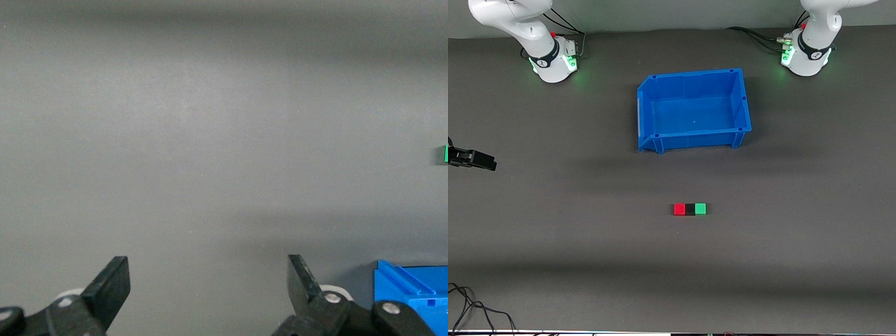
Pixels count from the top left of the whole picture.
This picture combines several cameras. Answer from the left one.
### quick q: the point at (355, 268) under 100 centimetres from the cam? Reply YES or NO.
YES

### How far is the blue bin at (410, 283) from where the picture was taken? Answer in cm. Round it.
Looks like 48 centimetres.

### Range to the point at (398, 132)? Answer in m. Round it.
Close to 0.56 metres.

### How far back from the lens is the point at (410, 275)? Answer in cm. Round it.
About 51 centimetres from the camera.

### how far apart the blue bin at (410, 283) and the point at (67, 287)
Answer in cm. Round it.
They're about 70 centimetres apart.

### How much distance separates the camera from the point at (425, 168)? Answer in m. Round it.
Somewhere near 0.56 metres.

